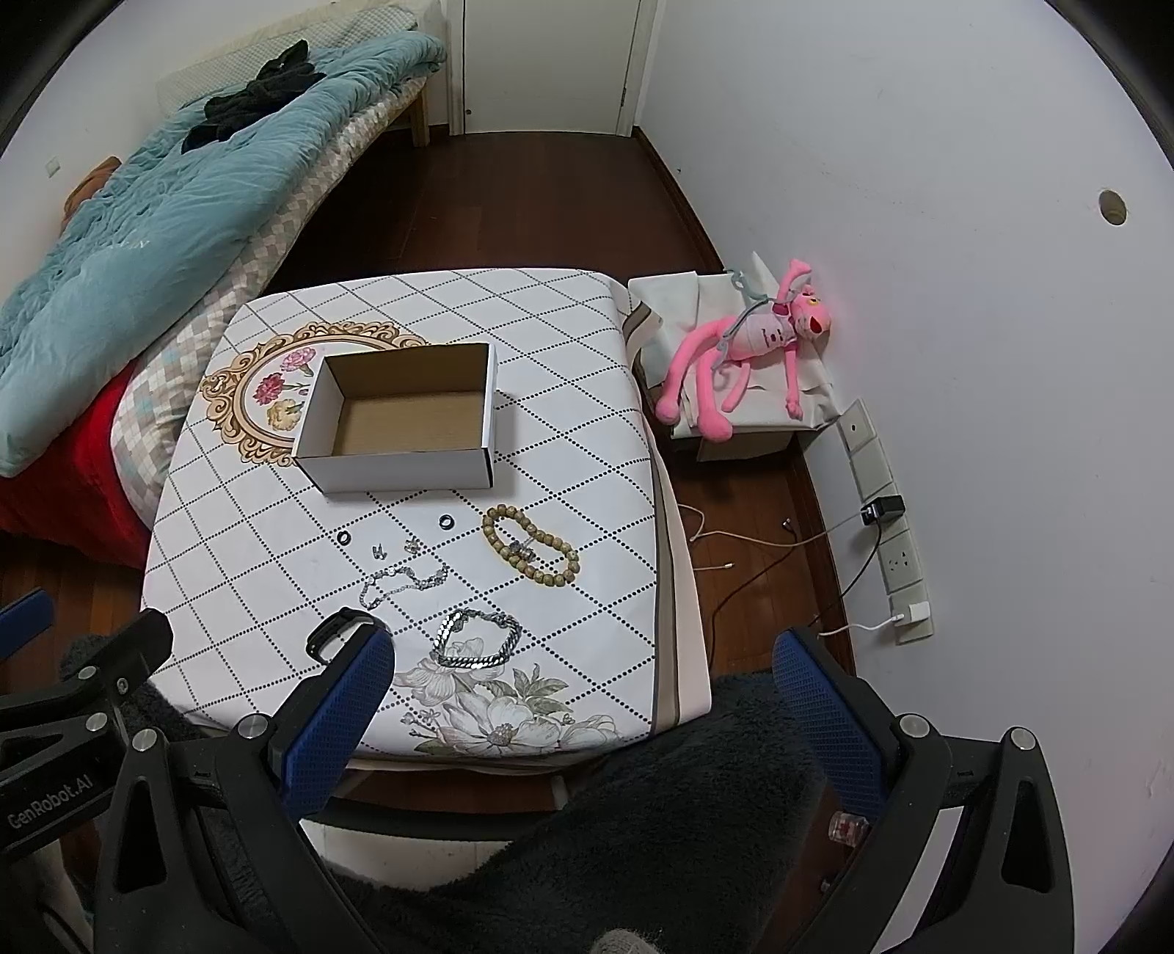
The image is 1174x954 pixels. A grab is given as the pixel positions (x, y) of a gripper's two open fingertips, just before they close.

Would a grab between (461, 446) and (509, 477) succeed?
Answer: Yes

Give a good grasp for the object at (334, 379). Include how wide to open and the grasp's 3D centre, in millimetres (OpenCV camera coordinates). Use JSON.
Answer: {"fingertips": [[371, 450], [376, 496]], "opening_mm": 47, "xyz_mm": [-182, -23, 366]}

